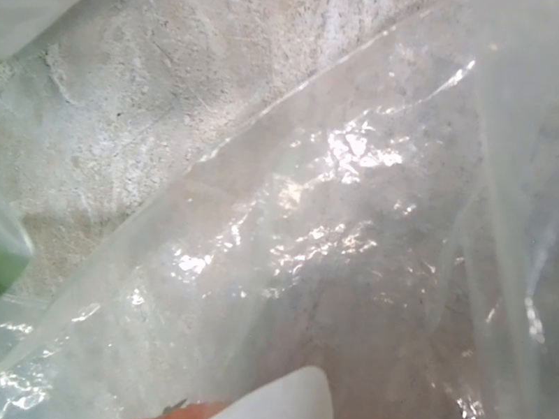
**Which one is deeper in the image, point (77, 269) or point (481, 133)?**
point (77, 269)

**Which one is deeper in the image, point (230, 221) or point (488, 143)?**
point (230, 221)

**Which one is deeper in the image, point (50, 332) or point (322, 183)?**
point (50, 332)

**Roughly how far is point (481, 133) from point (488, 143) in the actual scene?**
0.3 cm

